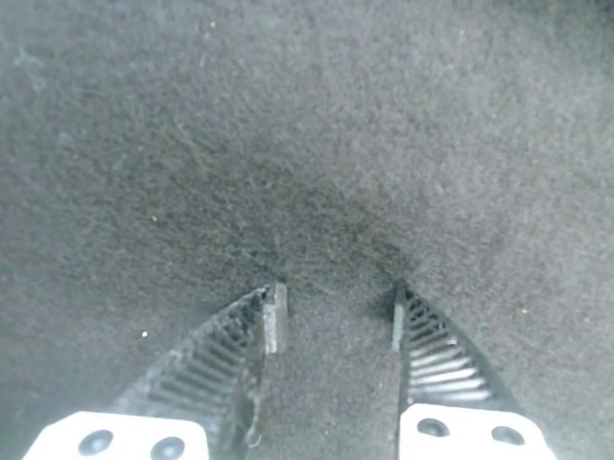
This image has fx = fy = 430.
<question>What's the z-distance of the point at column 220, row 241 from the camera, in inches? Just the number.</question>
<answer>4.5</answer>
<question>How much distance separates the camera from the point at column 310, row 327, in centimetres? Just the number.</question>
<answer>12.4</answer>
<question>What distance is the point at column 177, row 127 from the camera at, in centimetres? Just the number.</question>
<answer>10.8</answer>
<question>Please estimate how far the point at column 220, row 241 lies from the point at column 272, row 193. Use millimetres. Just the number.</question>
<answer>19</answer>
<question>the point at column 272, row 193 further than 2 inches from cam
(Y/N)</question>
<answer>Y</answer>
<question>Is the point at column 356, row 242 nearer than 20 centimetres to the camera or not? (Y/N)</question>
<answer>Y</answer>
